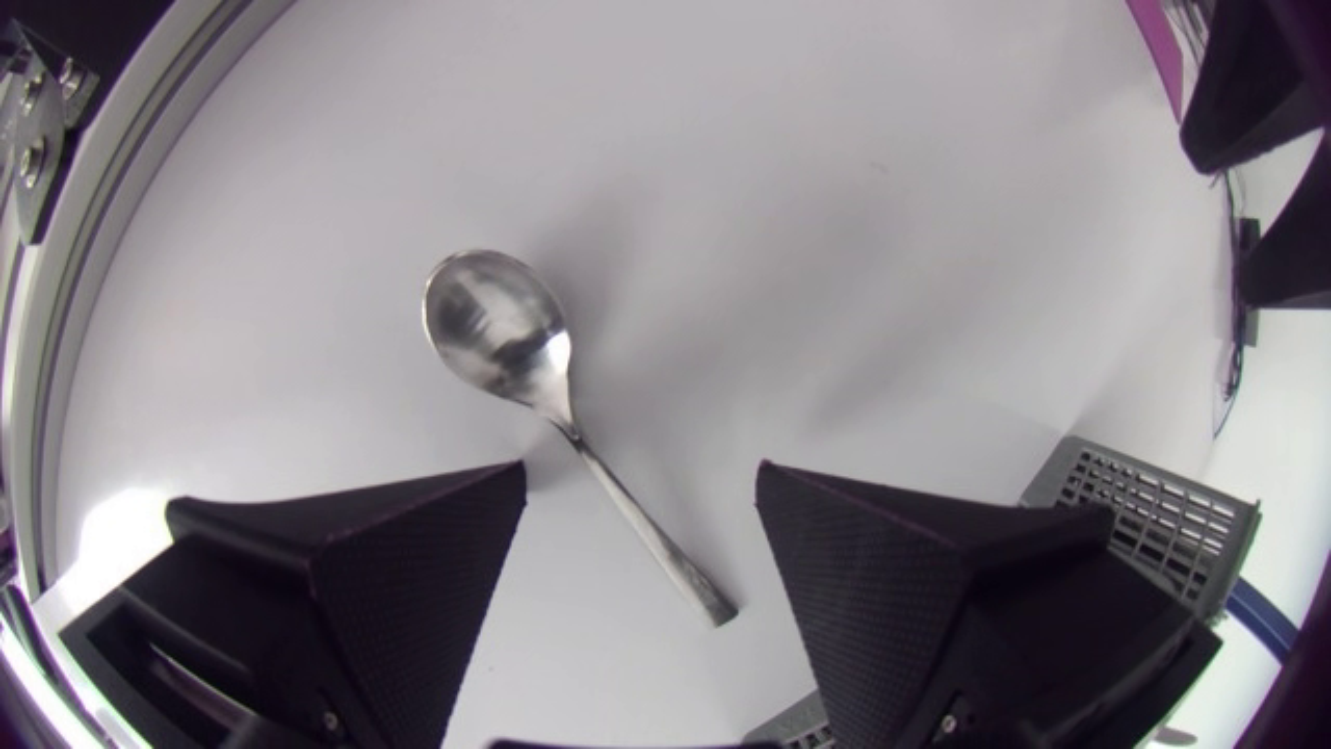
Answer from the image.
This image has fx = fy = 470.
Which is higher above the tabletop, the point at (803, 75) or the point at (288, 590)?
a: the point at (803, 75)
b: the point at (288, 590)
b
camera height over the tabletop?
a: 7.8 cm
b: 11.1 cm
b
